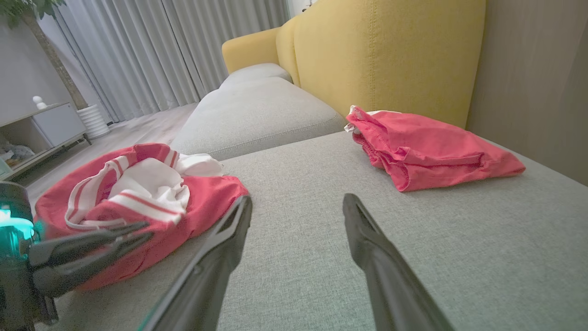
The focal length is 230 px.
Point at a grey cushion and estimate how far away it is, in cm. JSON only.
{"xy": [256, 115], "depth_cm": 70.9}
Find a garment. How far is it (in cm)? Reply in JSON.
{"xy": [432, 154], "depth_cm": 25.2}
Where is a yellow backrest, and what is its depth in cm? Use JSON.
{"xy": [387, 54], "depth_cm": 51.3}
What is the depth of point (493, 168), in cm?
24.1
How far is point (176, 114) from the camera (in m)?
2.964
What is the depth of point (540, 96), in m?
0.456
